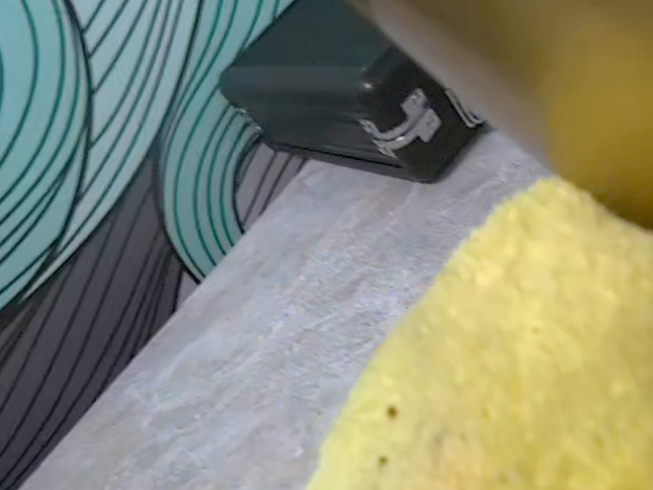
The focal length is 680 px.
Looking through the camera, the surface at <413, 145> is about 38.0 centimetres away.
The camera's distance to the surface at <526, 14> comes out to 7.2 centimetres.
Going straight from the surface at <396, 256> to the surface at <413, 145> covers 5.7 centimetres.
The camera's distance to the surface at <610, 294> comes out to 6.3 centimetres.
Between the surface at <483, 274> and the surface at <170, 23>, the one more in the foreground is the surface at <483, 274>.
In camera coordinates, the surface at <396, 256> has a depth of 37.0 centimetres.
The surface at <302, 361> lies at roughly 36.0 centimetres from the camera.
Measured in 3D, the distance from the surface at <610, 294> to the surface at <526, 14> is 2.8 centimetres.
